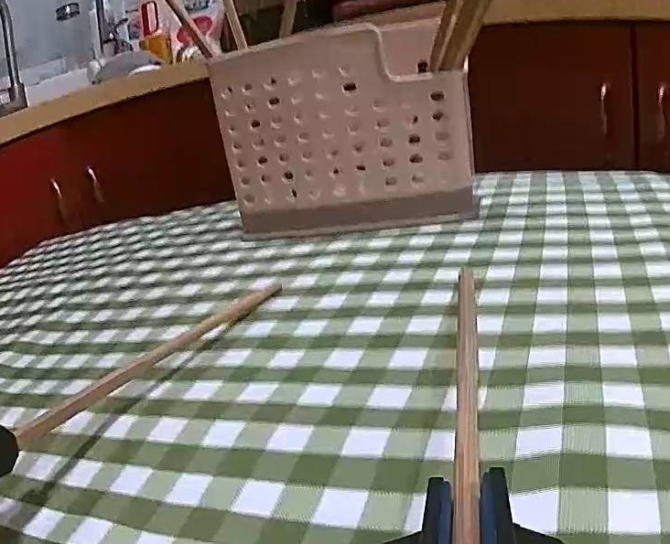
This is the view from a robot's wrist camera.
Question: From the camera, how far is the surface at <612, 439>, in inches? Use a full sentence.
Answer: The distance from the camera to the surface at <612, 439> is 6.0 in.

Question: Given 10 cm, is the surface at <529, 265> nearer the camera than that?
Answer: No

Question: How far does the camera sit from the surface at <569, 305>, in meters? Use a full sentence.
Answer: Measured from the camera, the surface at <569, 305> is 0.246 m away.

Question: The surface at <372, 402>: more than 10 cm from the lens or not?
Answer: Yes

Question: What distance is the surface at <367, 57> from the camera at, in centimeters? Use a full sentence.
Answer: The distance between the lens and the surface at <367, 57> is 35.4 cm.

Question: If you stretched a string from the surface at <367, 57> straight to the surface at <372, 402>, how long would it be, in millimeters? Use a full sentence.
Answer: distance from the surface at <367, 57> to the surface at <372, 402> is roughly 241 mm

